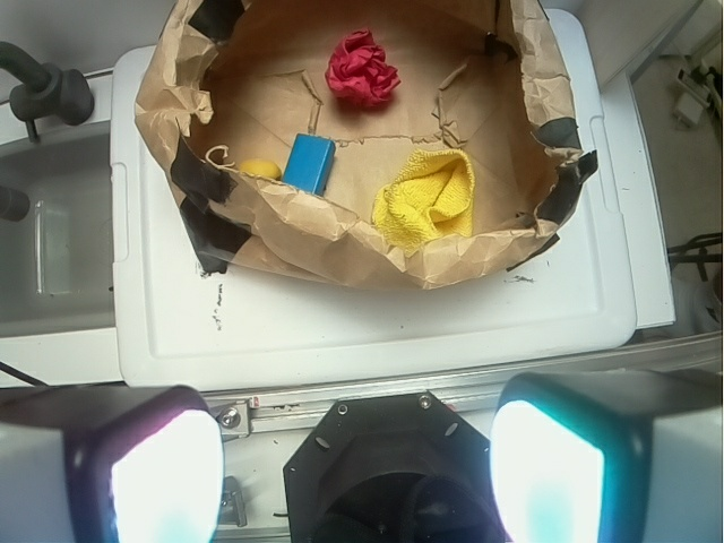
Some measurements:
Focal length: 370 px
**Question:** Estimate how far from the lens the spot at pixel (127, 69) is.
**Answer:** 31.0 cm

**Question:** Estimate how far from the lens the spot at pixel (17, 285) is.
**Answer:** 31.5 cm

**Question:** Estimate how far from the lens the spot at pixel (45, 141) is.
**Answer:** 32.1 cm

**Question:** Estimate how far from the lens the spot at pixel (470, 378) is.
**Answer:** 28.5 cm

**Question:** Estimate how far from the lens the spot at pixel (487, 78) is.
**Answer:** 29.2 cm

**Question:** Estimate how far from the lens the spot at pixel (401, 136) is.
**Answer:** 30.0 cm

